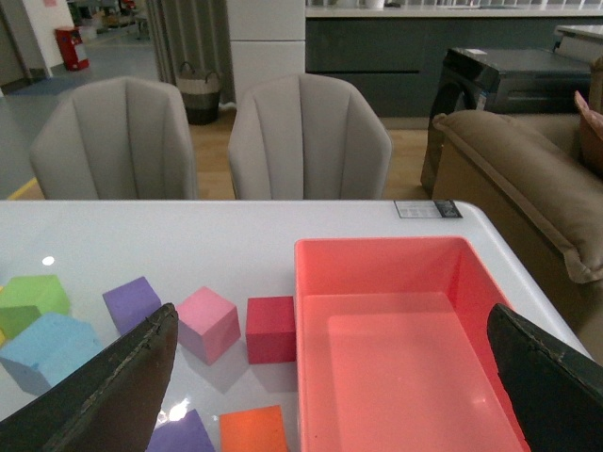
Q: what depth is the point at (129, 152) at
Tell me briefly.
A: Approximately 112.6 cm.
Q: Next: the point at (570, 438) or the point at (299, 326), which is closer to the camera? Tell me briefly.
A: The point at (570, 438), I think.
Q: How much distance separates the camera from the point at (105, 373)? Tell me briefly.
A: Close to 7.2 cm.
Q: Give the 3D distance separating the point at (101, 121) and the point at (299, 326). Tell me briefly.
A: Roughly 98.5 cm in a straight line.
